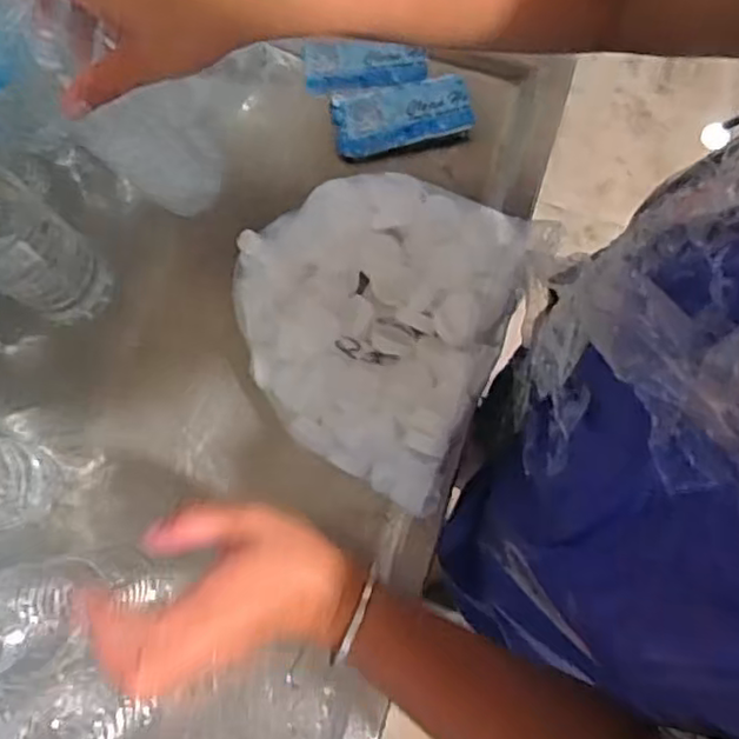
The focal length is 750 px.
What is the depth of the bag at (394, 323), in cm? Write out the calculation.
Endpoints: (433, 184), (307, 447)
Physical size ~ 21.0 cm
Size in pixels = sqrt((433 - 307)**2 + (447 - 184)**2) = 292 px
Distance from the camera = focal length * physical size / size in pixels = 750 * 21.0 / 292 = 53.9 cm
